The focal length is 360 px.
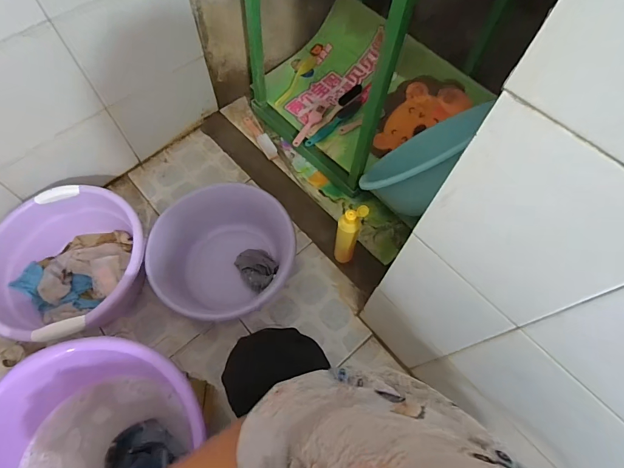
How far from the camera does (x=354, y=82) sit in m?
1.20

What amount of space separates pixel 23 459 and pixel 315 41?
1344 mm

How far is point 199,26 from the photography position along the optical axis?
38.41 inches

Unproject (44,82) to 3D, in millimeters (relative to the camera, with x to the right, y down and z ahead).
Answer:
(-629, -356, 807)

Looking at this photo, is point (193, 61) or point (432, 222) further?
point (193, 61)

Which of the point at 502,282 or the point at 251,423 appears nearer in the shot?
the point at 251,423

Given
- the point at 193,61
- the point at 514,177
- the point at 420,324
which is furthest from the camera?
the point at 193,61

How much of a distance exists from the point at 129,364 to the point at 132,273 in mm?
236

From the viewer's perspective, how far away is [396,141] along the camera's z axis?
1.11 metres

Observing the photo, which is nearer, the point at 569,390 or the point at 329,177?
the point at 569,390

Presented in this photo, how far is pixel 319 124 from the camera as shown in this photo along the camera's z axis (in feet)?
3.71

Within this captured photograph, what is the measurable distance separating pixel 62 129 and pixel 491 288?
1039 millimetres

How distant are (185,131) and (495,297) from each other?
106.7 centimetres

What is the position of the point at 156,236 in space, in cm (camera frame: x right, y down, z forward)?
(-38.9, 0.7, 87.4)

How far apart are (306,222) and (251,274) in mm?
262

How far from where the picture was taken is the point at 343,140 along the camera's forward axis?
44.02 inches

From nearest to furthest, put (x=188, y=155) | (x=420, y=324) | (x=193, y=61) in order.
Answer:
(x=420, y=324) < (x=193, y=61) < (x=188, y=155)

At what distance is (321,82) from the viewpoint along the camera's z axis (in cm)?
121.0

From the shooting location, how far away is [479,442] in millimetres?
239

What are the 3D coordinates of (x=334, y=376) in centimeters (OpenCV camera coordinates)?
(2.3, 14.7, 37.0)

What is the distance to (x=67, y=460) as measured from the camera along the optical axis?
0.56 meters

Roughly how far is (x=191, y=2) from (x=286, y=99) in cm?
38.5

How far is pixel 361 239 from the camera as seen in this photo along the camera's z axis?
3.376ft
